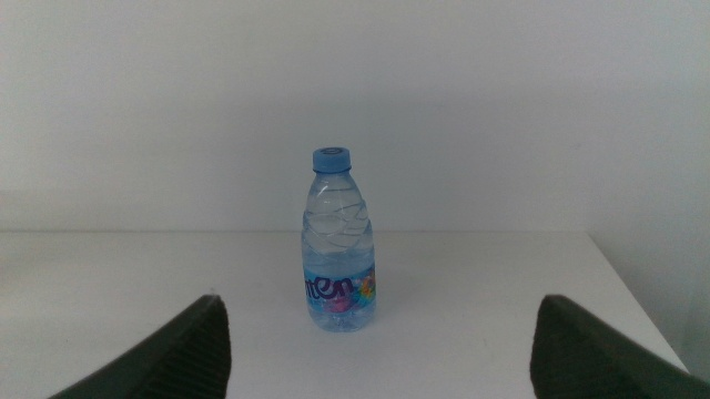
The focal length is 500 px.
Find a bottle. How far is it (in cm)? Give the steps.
Location: (336, 234)
Edges: (332, 147), (342, 331)
Apparent span = sqrt((342 - 332)**2 + (331 - 147)**2) = 184 px
Physical span ~ 16.6 cm
Depth = focal length * physical span / apparent span = 500 * 16.6 / 184 = 45.1 cm
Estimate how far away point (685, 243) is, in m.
0.617
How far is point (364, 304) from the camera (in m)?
0.449
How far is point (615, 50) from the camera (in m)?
0.544
